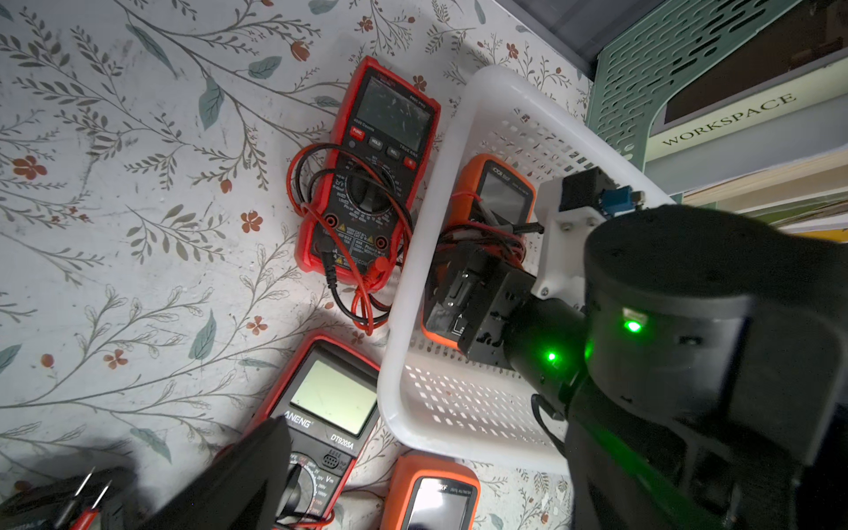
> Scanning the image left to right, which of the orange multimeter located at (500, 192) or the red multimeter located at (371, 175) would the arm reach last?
the orange multimeter
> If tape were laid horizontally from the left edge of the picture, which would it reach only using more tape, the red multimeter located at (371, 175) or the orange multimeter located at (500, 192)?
the orange multimeter
